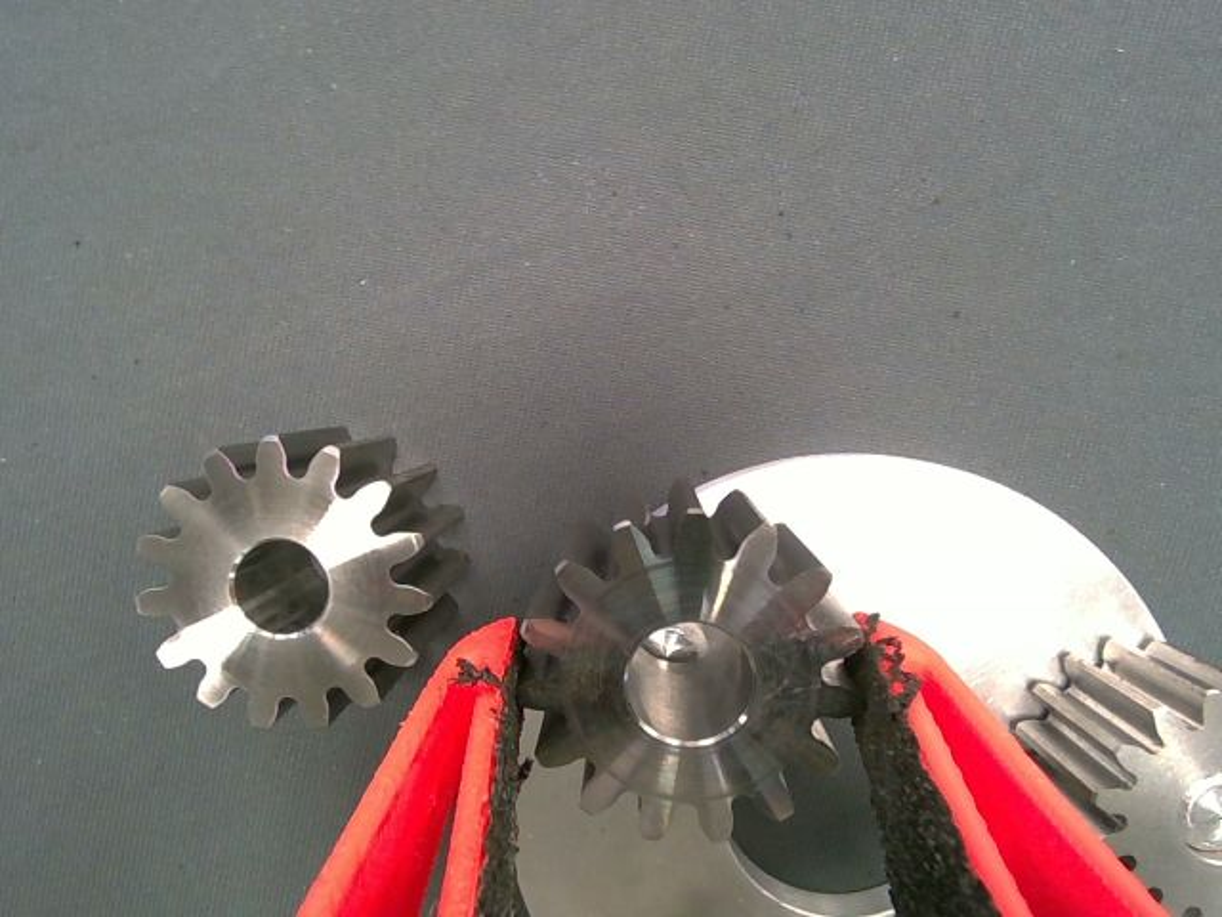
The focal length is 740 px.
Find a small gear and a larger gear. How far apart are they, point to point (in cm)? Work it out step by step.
Small gear: pixel (298, 554), depth ≈ 13.1 cm
Larger gear: pixel (1127, 736), depth ≈ 12.0 cm
Gap across the image ≈ 14.5 cm
Depth gap = 13.1 − 12.0 = 1.1 cm
Total distance = √(gap across the image² + depth gap²) = √(14.5² + 1.1²) = 14.5 cm
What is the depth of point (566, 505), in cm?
14.8
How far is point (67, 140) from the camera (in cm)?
14.2
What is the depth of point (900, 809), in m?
0.075
